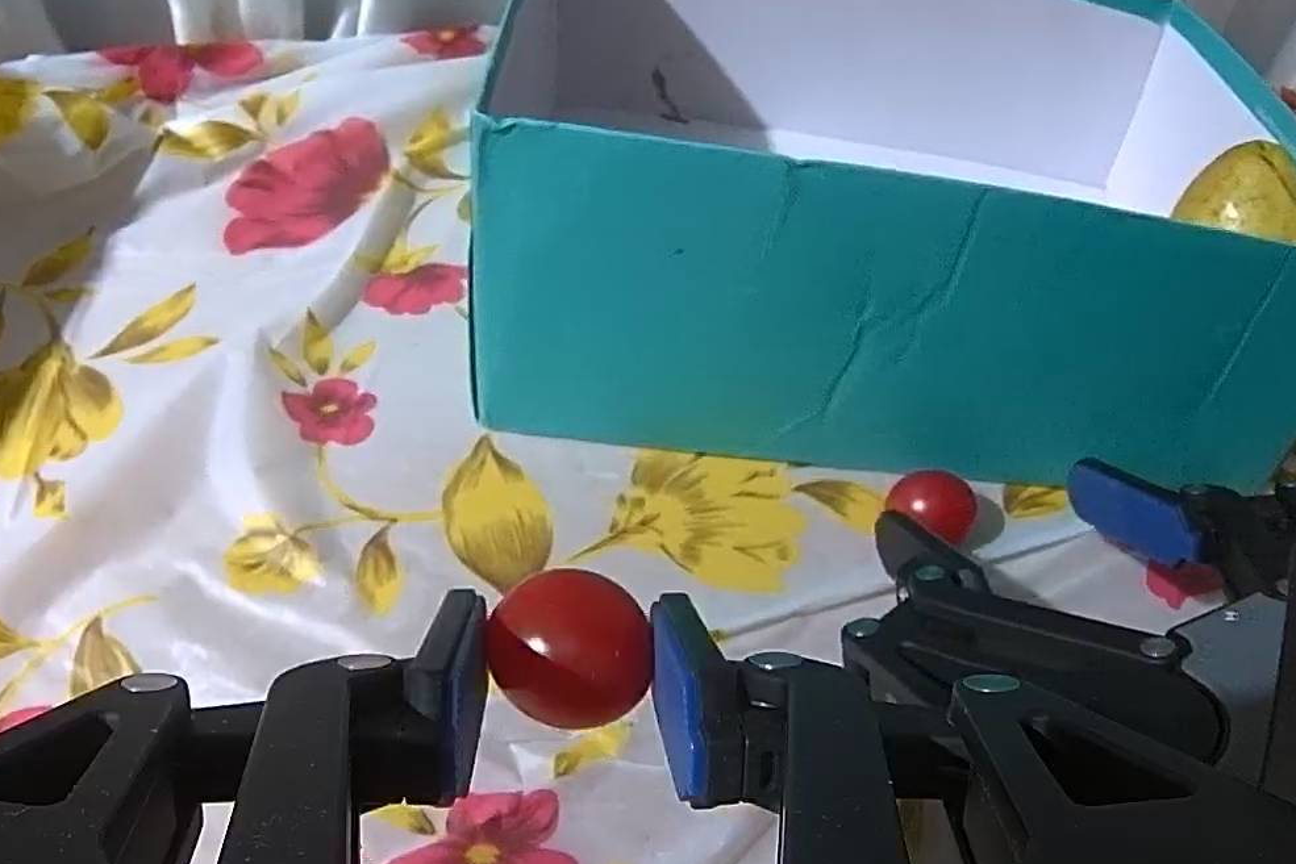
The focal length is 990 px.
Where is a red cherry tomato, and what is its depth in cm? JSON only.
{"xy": [567, 647], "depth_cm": 13.6}
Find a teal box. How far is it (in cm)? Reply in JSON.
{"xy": [876, 303], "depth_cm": 24.9}
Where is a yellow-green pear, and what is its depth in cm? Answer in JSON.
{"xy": [1245, 193], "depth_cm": 25.5}
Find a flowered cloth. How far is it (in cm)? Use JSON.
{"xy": [34, 355], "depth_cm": 31.6}
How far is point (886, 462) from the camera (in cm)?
29.4
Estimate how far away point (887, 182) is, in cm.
22.2
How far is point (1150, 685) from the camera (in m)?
0.149
